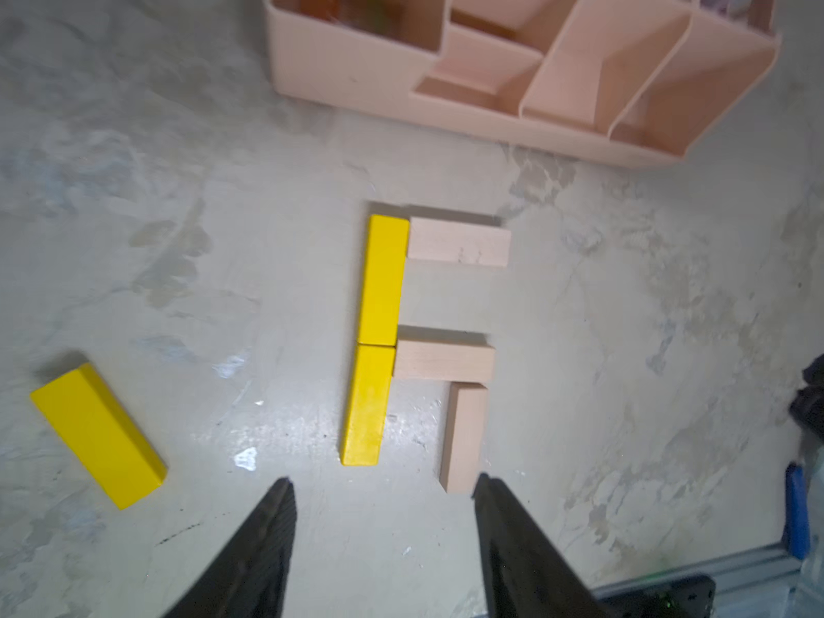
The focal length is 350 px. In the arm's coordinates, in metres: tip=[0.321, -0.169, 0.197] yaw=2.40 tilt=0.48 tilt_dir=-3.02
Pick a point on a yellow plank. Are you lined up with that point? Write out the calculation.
Yellow plank: pixel (76, 402)
Where the gripper would land: (323, 347)
Error right in the image ~ -0.149 m
Error up in the image ~ -0.019 m
Image right, in the arm's axes = (cos(yaw), sin(yaw)) = (cos(2.40), sin(2.40)) = (-0.737, 0.675)
Image up, in the arm's axes = (-sin(yaw), cos(yaw)) = (-0.675, -0.737)
Move = error right * image right + error up * image up = -0.149 * (-0.737, 0.675) + (-0.019) * (-0.675, -0.737) = (0.123, -0.087) m
New position = tip + move = (0.321, -0.169) + (0.123, -0.087) = (0.444, -0.256) m
Length of the move = sqrt(0.123**2 + (-0.087)**2) = 0.151 m
Lined up (within 0.02 m)? 0.151 >= 0.02, so no
